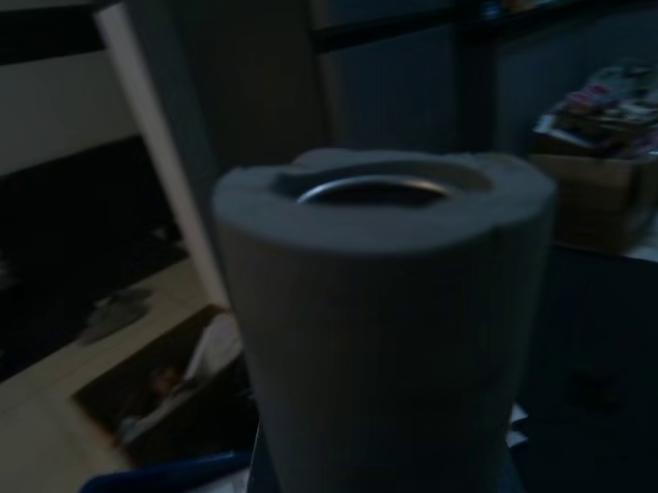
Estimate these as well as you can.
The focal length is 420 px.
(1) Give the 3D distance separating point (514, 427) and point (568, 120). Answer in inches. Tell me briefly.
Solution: From point (514, 427) to point (568, 120) it is 37.7 in.
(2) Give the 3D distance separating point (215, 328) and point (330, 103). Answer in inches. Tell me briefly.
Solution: From point (215, 328) to point (330, 103) it is 24.5 in.
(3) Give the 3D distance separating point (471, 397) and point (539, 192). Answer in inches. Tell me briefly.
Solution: From point (471, 397) to point (539, 192) it is 1.4 in.
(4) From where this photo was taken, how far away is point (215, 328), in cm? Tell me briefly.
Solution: The camera is separated from point (215, 328) by 105.7 cm.
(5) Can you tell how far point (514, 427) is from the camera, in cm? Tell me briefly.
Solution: In this image, the depth of point (514, 427) is roughly 79.1 cm.
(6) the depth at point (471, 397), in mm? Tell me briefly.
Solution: Point (471, 397) is at a depth of 66 mm.
